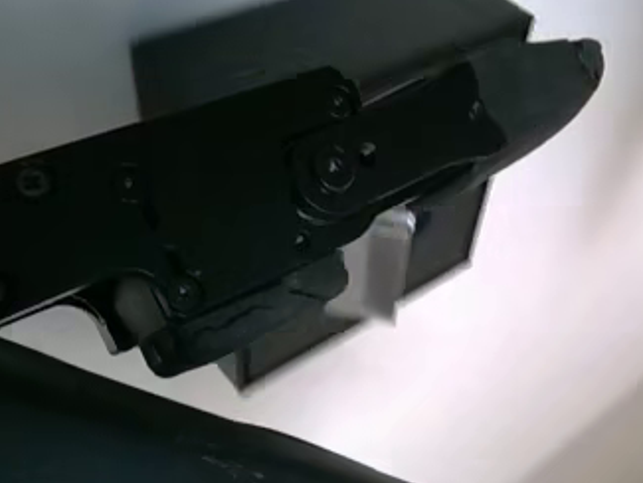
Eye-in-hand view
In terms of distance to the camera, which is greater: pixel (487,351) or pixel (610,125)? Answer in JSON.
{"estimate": "pixel (487,351)"}
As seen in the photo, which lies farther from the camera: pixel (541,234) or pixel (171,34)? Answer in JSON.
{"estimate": "pixel (541,234)"}
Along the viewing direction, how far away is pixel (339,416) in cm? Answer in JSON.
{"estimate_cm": 38}
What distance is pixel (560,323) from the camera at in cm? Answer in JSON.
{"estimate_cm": 51}
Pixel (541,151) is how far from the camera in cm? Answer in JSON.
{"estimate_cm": 33}
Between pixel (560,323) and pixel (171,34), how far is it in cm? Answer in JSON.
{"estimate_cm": 40}
